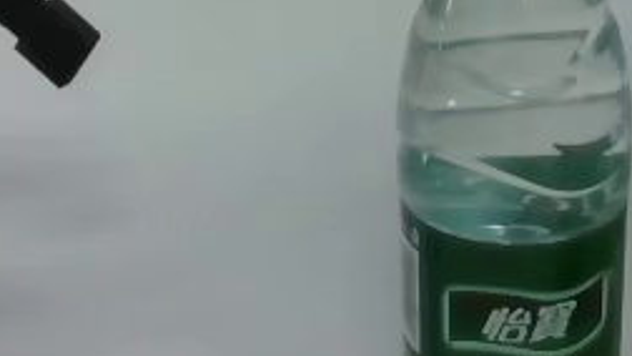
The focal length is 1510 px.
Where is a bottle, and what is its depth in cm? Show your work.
Position in the image: (512, 86)
Edge pixels: (400, 157), (628, 157)
Apparent size = 628 − 400 = 228 px
True size ≈ 5.6 cm
Depth = focal length × true size / apparent size = 1510 × 5.6 / 228 = 37.1 cm
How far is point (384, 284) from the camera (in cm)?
50.4
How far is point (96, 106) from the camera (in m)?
0.63
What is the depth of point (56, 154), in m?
0.59
